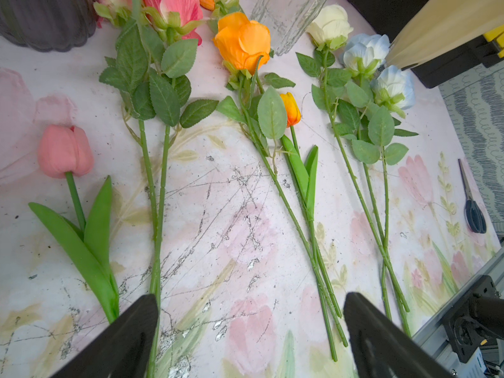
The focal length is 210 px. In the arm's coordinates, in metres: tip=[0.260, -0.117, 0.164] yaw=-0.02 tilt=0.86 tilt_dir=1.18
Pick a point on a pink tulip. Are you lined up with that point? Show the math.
Pink tulip: at (63, 151)
Spot straight below the gripper: (195, 279)
Error right in the image ≈ -0.121 m
Error up in the image ≈ 0.098 m
Image right, in the arm's axes = (cos(yaw), sin(yaw)) = (cos(-0.02), sin(-0.02)) = (1.000, -0.020)
Image up, in the arm's axes = (-sin(yaw), cos(yaw)) = (0.020, 1.000)
Move = error right * image right + error up * image up = -0.121 * (1.000, -0.020) + 0.098 * (0.020, 1.000) = (-0.119, 0.100) m
New position = tip + move = (0.260, -0.117) + (-0.119, 0.100) = (0.141, -0.017) m
Length of the move = sqrt((-0.119)^2 + 0.100^2) = 0.155 m
Lined up (within 0.02 m)? 0.155 >= 0.02, so no
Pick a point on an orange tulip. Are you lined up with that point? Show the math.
Orange tulip: at (291, 108)
Spot straight below the gripper: (195, 279)
Error right in the image ≈ 0.106 m
Error up in the image ≈ 0.201 m
Image right, in the arm's axes = (cos(yaw), sin(yaw)) = (cos(-0.02), sin(-0.02)) = (1.000, -0.020)
Image up, in the arm's axes = (-sin(yaw), cos(yaw)) = (0.020, 1.000)
Move = error right * image right + error up * image up = 0.106 * (1.000, -0.020) + 0.201 * (0.020, 1.000) = (0.110, 0.199) m
New position = tip + move = (0.260, -0.117) + (0.110, 0.199) = (0.370, 0.082) m
Length of the move = sqrt(0.110^2 + 0.199^2) = 0.227 m
Lined up (within 0.02 m)? 0.227 >= 0.02, so no
